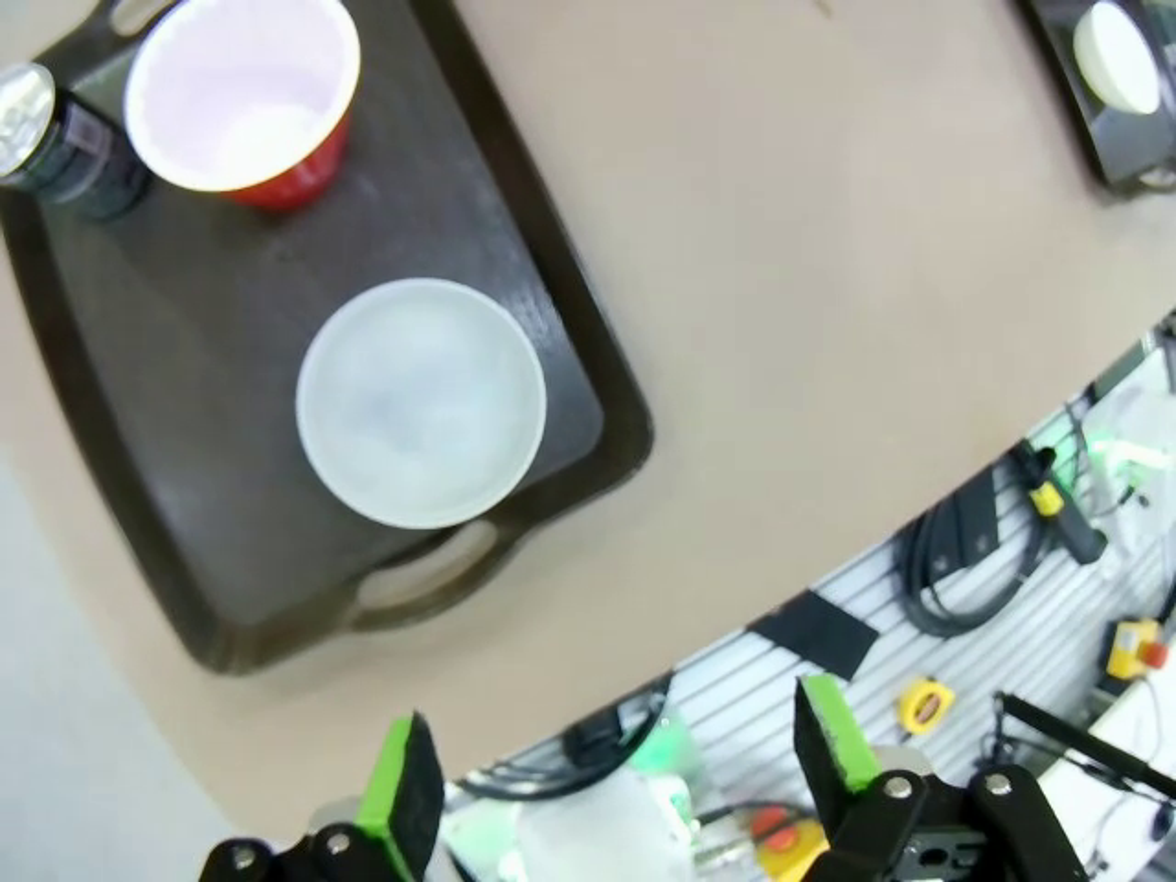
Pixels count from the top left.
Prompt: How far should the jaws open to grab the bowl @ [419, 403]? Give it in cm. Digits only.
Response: 11.5

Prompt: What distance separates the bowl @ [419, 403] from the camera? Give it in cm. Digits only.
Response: 31.8

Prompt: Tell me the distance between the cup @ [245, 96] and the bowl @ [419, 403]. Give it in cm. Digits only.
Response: 16.5

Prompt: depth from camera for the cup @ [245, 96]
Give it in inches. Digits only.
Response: 8.3

